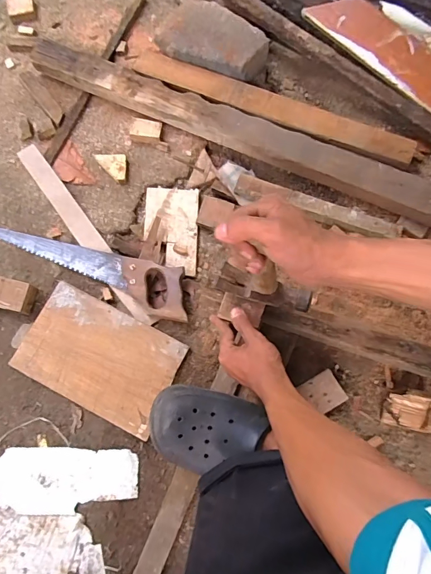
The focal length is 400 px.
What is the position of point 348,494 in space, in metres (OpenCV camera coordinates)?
(0.087, 0.137, 0.262)

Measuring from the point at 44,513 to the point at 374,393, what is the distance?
57.4 cm

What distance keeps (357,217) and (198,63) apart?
42.9 cm

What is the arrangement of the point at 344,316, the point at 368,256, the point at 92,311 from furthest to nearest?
the point at 92,311 → the point at 344,316 → the point at 368,256

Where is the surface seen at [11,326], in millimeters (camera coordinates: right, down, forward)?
(-364, 72, 713)

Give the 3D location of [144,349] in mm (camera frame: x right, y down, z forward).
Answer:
(-123, 109, 687)

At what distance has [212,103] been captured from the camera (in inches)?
30.56

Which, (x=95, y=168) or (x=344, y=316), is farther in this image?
(x=95, y=168)

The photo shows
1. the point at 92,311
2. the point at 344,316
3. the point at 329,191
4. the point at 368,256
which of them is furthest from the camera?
the point at 329,191

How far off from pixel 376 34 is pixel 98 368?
2.641ft

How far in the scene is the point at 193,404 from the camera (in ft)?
1.839

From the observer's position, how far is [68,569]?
1.985 feet

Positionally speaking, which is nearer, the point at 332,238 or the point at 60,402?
the point at 332,238

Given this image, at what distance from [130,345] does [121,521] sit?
28.4cm

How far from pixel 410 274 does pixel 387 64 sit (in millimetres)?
626

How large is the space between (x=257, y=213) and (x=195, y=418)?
1.055 feet

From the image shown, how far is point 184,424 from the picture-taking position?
0.555m

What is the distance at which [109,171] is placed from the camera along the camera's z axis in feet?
2.577

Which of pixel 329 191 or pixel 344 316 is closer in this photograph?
pixel 344 316

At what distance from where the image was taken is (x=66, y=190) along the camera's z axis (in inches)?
30.78

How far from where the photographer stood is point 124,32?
0.880m

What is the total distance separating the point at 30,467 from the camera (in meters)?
0.643

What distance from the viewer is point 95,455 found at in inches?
25.84
